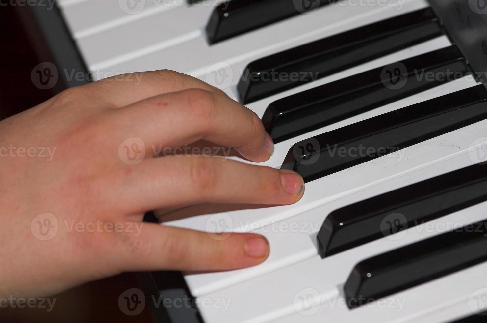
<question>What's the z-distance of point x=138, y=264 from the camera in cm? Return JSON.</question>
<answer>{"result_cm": 24}</answer>
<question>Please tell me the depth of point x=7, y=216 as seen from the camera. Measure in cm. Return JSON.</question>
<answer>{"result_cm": 25}</answer>
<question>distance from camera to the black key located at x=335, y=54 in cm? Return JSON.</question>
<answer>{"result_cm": 27}</answer>
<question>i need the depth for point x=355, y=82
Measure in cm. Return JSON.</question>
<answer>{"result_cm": 27}</answer>
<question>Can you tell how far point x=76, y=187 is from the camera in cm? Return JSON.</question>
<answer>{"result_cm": 24}</answer>
